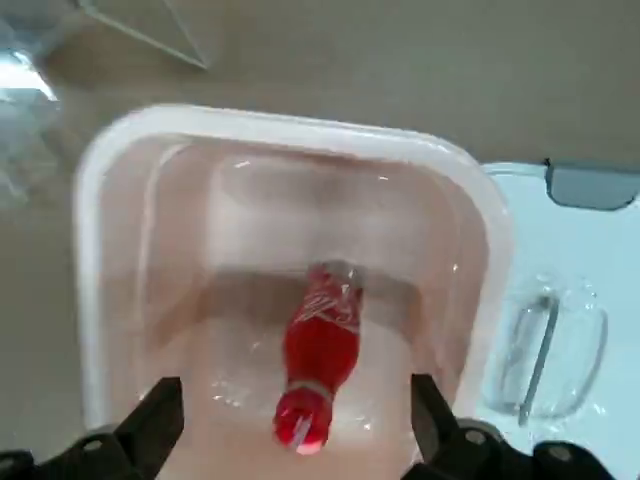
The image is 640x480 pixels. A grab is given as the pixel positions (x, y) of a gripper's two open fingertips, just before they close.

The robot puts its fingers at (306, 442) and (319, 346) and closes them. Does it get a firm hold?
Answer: Yes

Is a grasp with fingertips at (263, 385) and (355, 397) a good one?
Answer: Yes

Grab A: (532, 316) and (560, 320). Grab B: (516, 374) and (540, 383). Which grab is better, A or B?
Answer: B

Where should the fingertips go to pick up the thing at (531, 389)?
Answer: [[511, 378], [543, 384]]

